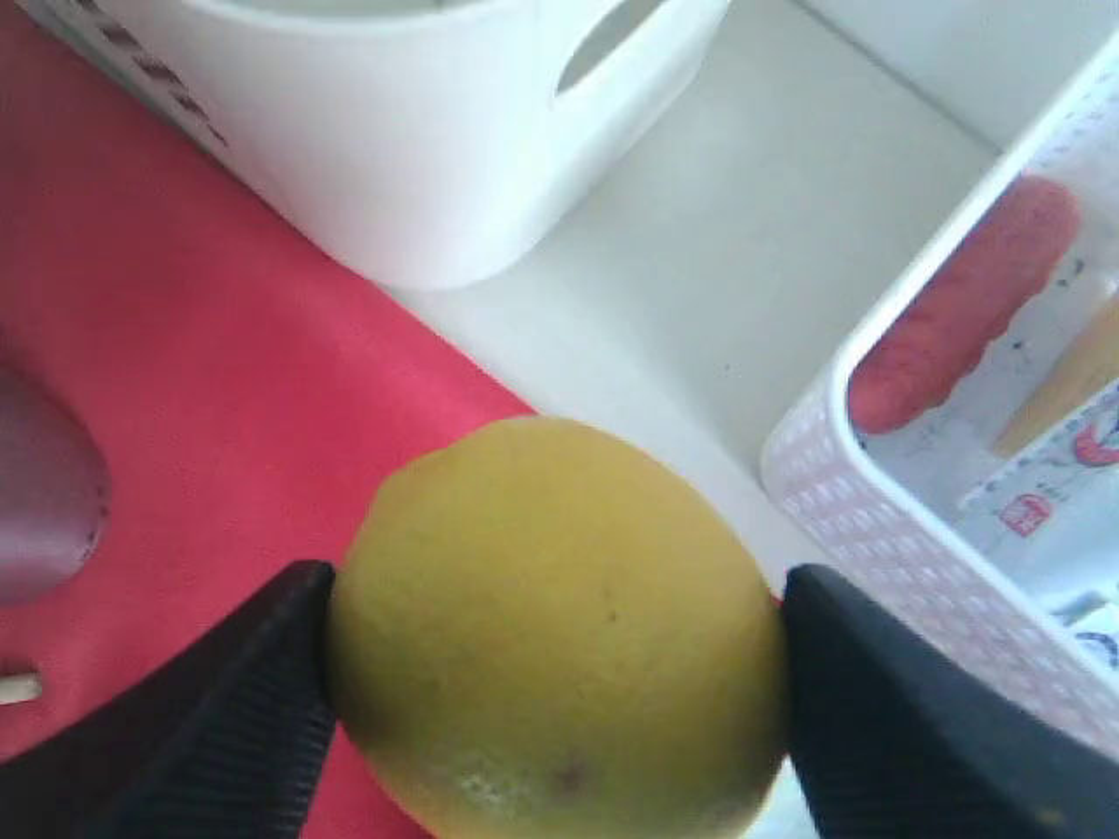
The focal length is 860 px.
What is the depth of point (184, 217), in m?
0.26
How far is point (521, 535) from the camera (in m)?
0.09
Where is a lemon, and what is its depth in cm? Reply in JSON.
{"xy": [556, 642], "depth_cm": 8.8}
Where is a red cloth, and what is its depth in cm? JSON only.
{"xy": [247, 383], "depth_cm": 25.1}
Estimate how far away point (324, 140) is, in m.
0.17
